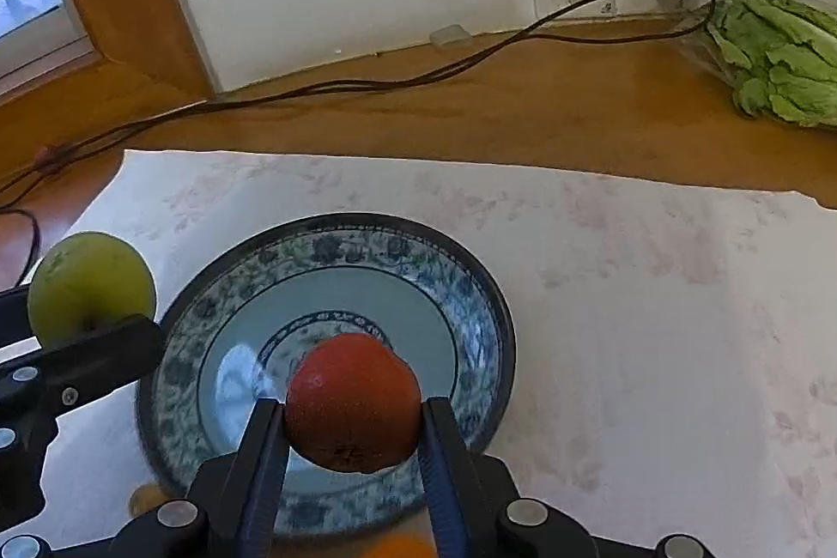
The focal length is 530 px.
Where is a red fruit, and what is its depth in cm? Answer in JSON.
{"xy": [353, 402], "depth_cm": 10.9}
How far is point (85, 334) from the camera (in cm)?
13.4
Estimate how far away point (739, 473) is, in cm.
16.4
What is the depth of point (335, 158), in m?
0.37
